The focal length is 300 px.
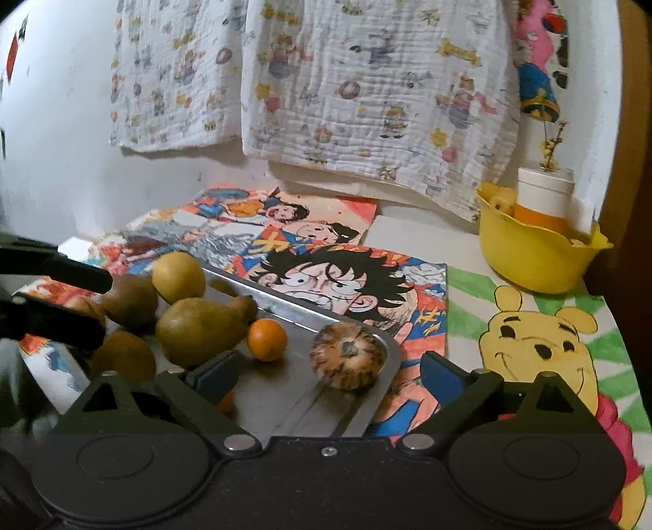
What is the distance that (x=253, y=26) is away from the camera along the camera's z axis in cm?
37.0

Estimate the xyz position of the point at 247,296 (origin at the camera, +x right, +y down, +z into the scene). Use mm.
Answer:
(-78, 14, 279)

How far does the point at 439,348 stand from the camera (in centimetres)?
24.7

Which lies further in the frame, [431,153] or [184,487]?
[431,153]

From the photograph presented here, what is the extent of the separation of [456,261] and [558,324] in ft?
0.574

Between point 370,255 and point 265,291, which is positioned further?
point 370,255

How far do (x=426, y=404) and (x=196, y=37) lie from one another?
752 millimetres

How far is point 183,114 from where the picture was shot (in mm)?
554

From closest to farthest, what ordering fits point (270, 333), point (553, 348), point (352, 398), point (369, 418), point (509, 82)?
point (369, 418)
point (352, 398)
point (270, 333)
point (553, 348)
point (509, 82)

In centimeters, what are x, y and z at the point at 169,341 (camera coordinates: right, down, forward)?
(-12.0, 4.5, 20.2)

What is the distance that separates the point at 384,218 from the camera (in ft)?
1.733

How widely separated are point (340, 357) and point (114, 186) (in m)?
0.966

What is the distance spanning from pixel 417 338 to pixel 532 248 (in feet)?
0.605

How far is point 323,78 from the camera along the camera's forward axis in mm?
427

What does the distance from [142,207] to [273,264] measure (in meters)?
0.646

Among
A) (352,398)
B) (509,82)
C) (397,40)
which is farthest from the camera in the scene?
(397,40)

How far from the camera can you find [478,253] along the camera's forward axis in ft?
1.435

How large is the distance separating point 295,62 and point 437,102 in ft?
0.798

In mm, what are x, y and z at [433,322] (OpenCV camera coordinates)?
(100, 40, 283)

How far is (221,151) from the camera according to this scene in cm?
58.8

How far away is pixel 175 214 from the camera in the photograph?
487 mm

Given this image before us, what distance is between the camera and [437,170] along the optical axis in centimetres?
44.0

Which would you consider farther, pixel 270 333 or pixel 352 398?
pixel 270 333
